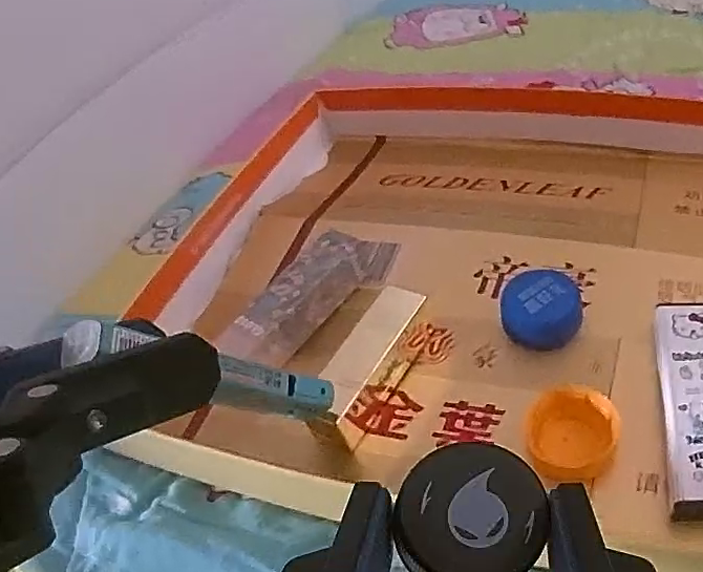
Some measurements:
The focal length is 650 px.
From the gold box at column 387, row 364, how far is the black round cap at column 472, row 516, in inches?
4 in.
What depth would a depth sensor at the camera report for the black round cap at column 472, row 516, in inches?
4 in.
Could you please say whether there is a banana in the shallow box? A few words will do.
No, there isn't.
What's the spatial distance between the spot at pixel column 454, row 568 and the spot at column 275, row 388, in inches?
4 in.
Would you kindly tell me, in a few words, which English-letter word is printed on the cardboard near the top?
GOLDENLEAF
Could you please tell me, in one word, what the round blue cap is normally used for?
Sealing
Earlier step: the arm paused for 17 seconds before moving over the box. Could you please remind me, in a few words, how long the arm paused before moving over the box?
17 seconds
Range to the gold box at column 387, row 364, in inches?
9 in.
